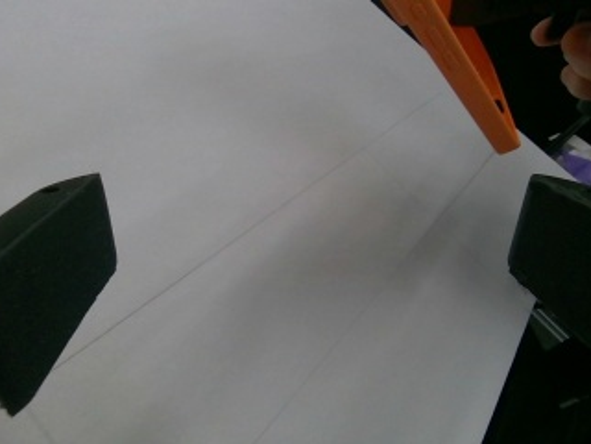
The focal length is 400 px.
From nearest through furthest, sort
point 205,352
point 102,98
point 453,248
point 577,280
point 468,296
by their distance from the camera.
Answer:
1. point 577,280
2. point 205,352
3. point 102,98
4. point 468,296
5. point 453,248

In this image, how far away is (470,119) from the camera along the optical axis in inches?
19.09

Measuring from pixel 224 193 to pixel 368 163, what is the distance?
144 millimetres

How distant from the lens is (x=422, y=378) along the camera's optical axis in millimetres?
265

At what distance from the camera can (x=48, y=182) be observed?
0.747ft

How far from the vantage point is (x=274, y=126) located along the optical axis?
33.2cm

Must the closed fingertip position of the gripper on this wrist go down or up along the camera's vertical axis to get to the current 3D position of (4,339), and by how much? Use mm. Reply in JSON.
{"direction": "down", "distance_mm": 22}

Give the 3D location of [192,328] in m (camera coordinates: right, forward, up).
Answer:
(-0.057, 0.220, -0.059)

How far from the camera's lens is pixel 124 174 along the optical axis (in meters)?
0.251

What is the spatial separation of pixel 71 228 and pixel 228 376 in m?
0.163

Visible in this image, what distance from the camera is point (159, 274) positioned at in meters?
0.227

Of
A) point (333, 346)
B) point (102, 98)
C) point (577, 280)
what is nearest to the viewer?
point (577, 280)

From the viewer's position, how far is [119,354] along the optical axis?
0.198 meters

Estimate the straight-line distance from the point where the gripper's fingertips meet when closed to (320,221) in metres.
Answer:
0.192

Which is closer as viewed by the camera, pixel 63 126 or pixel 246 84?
pixel 63 126

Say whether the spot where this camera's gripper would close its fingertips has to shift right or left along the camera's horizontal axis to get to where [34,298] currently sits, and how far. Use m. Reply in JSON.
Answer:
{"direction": "left", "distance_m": 0.044}

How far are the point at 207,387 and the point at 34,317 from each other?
0.526 ft

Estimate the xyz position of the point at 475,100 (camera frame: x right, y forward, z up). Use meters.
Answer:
(0.086, 0.193, 0.058)

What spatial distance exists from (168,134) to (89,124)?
51mm

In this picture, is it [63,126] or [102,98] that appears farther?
[102,98]

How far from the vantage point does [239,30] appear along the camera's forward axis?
38.4 centimetres

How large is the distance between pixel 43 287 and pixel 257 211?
0.708 feet

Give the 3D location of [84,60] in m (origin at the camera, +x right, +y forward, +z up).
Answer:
(-0.154, 0.286, 0.117)

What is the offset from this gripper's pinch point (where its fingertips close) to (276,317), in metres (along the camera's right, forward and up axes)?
(-0.014, 0.136, -0.062)

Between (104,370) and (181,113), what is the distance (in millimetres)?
187

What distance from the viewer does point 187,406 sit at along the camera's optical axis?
0.652 feet
